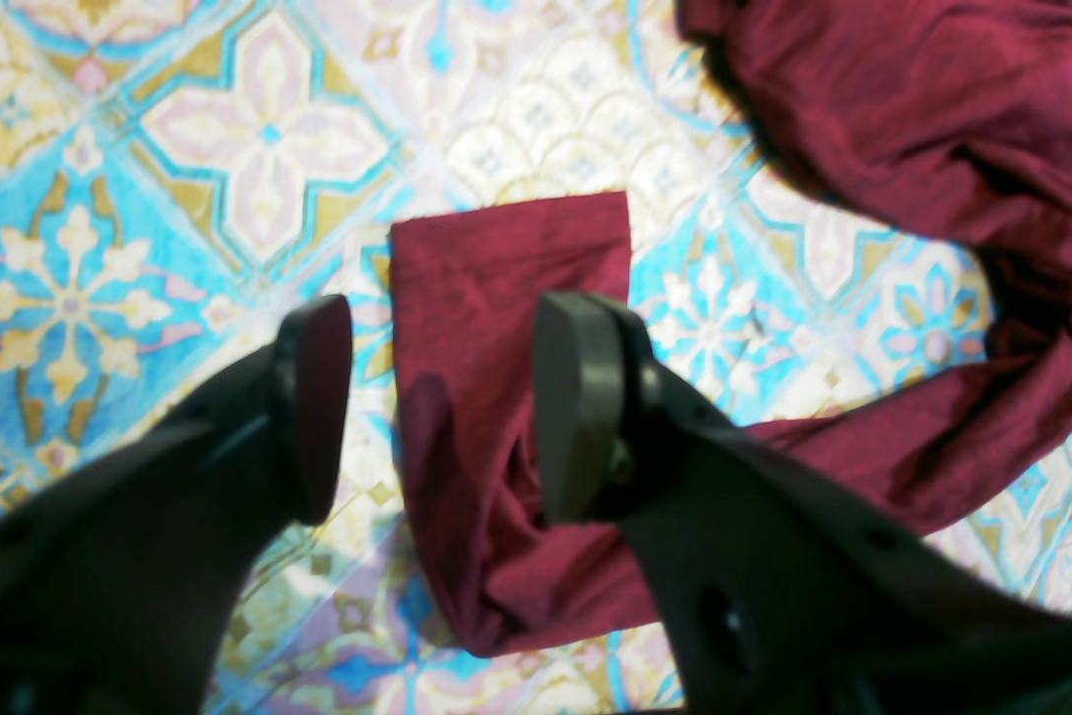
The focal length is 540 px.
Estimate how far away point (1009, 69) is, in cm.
22.9
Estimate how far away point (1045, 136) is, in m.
0.236
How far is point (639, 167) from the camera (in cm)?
22.9
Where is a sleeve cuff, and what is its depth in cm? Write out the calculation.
Position in the image: (513, 236)
Edges: (393, 253), (627, 215)
Span in the image = √((627 - 393)² + (253 - 215)²) = 237 px
True span ≈ 9.8 cm
Depth = focal length × true span / span in the image = 540 × 9.8 / 237 = 22.3 cm
